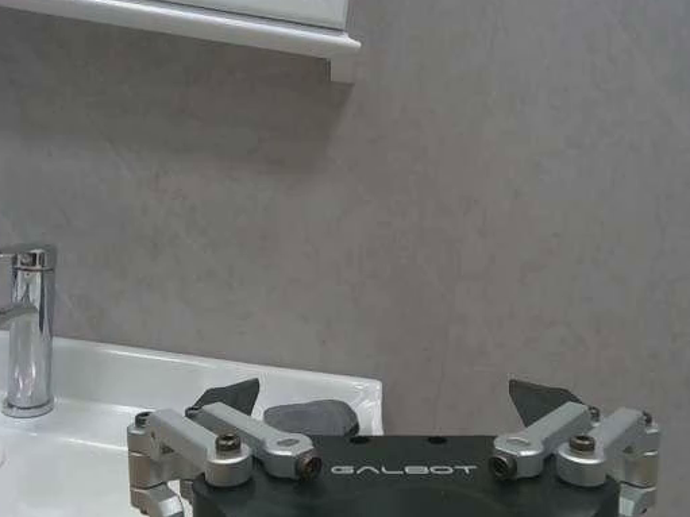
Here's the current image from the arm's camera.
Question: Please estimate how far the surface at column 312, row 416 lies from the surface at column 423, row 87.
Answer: 41.1 centimetres.

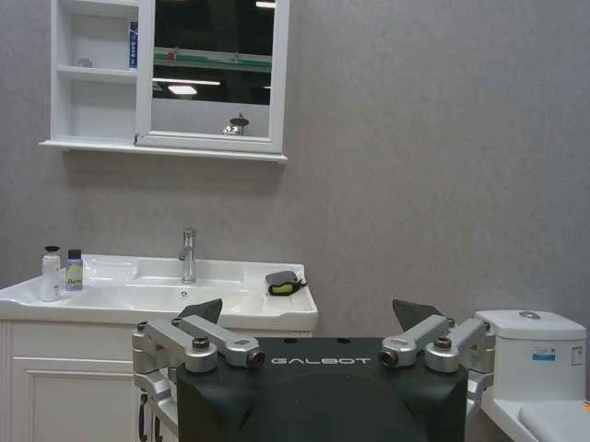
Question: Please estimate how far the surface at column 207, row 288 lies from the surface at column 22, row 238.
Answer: 70.2 centimetres.

